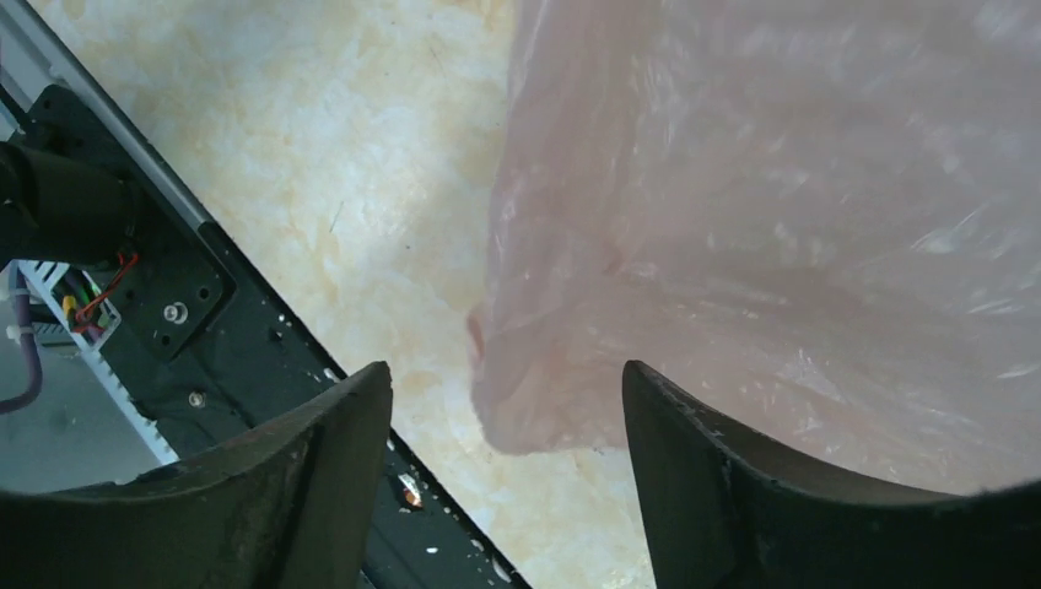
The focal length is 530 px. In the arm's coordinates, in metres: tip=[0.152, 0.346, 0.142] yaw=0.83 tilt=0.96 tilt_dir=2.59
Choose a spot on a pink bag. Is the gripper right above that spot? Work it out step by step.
Pink bag: pixel (767, 195)
Where the gripper would land: (572, 356)
Gap right in the picture ~ 0.093 m
Gap up in the picture ~ 0.076 m
Picture right, in the arm's axes = (cos(yaw), sin(yaw)) = (cos(0.83), sin(0.83)) = (0.675, 0.738)
Picture up, in the arm's axes = (-sin(yaw), cos(yaw)) = (-0.738, 0.675)
Move = gap right * picture right + gap up * picture up = 0.093 * (0.675, 0.738) + 0.076 * (-0.738, 0.675) = (0.007, 0.120) m
Goal = tip + move = (0.152, 0.346) + (0.007, 0.120) = (0.159, 0.466) m
Distance to move = sqrt(0.007**2 + 0.120**2) = 0.120 m
Lined up (within 0.02 m)? 0.120 >= 0.02, so no
